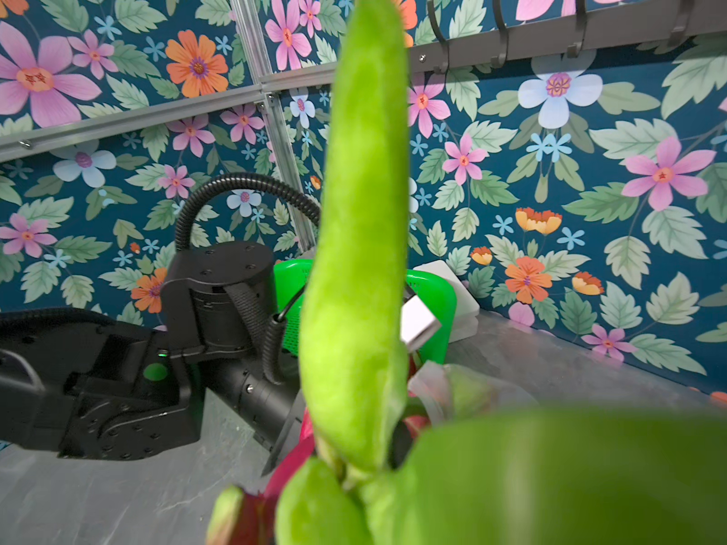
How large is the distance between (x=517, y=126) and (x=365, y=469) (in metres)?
0.467

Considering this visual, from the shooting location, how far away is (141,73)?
0.537m

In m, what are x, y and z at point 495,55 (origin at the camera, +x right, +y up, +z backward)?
(0.158, 0.242, -0.363)

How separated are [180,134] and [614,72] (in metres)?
0.710

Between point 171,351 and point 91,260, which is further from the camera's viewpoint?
point 91,260

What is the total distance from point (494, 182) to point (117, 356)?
0.496 metres

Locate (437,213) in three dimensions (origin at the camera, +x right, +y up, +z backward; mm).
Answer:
(139, 103, -570)

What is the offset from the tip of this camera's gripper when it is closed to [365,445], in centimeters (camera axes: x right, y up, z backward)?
(0.2, 1.0, 2.2)

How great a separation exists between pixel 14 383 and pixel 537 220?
0.555 meters

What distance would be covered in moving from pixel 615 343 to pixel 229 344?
53.4 centimetres

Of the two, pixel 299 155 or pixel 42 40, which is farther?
pixel 299 155

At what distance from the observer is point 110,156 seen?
0.543 metres

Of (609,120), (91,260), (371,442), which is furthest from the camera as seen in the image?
(91,260)

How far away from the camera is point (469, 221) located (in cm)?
53.6

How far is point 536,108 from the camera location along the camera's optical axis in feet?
1.299

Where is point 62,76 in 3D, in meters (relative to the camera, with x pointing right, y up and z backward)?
(-0.483, 0.292, -0.469)

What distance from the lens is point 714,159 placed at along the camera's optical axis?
31.8cm

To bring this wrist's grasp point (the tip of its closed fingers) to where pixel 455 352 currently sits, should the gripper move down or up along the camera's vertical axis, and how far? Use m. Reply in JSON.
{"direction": "down", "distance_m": 0.075}

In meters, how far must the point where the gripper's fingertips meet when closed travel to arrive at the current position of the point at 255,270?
0.131

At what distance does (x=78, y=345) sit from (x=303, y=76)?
56.7 cm

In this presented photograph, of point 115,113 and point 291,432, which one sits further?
point 115,113

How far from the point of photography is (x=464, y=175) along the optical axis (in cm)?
50.3

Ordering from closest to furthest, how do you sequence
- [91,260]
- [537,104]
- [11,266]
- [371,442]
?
[371,442], [537,104], [11,266], [91,260]

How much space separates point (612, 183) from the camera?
0.383m

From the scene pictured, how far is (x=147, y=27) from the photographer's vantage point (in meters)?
0.524

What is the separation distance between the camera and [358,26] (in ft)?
0.208

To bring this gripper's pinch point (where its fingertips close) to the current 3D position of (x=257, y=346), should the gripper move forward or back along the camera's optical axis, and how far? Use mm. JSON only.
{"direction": "forward", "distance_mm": 109}
